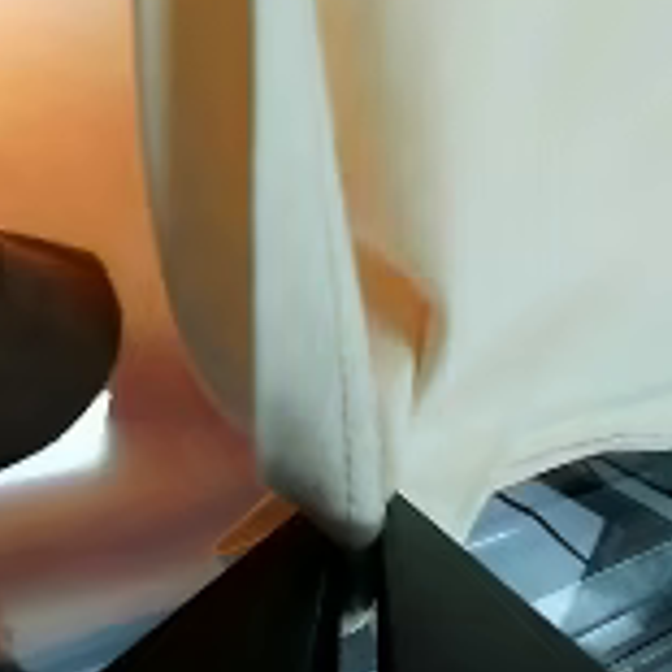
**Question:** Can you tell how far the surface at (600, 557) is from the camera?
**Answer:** 38.2cm

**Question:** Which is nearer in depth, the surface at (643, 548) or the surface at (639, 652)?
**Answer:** the surface at (643, 548)

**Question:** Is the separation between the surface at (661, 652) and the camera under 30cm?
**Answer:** no

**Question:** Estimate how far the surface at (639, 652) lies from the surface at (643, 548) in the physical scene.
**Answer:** 11.2cm

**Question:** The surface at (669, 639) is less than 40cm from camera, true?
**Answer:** no

